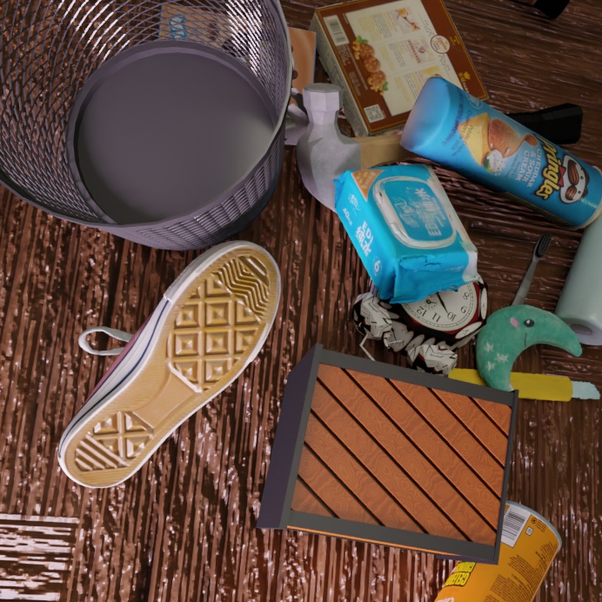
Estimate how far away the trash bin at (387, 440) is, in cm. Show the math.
Edge pixels: (275, 433), (509, 471)
True span across the view ≈ 20.2 cm
Apparent span = √((509 − 275)² + (471 − 433)²) = 237 px
Focal length ≈ 800 px
Distance = focal length × true span ÷ apparent span = 800 × 20.2 ÷ 237 = 68.2 cm
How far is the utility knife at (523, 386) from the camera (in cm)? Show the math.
Edge pixels: (449, 377), (596, 387)
True span across the view ≈ 14.8 cm
Apparent span = √((596 − 449)² + (387 − 377)²) = 147 px
Distance = focal length × true span ÷ apparent span = 800 × 14.8 ÷ 147 = 80.5 cm
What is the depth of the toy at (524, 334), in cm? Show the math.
Edge pixels: (478, 373), (570, 327)
True span across the view ≈ 10.1 cm
Apparent span = √((570 − 478)² + (373 − 327)²) = 103 px
Distance = focal length × true span ÷ apparent span = 800 × 10.1 ÷ 103 = 78.4 cm
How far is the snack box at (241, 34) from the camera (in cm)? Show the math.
Edge pixels: (163, 5), (313, 80)
True span across the view ≈ 16.5 cm
Apparent span = √((313 − 163)² + (80 − 5)²) = 168 px
Distance = focal length × true span ÷ apparent span = 800 × 16.5 ÷ 168 = 78.6 cm
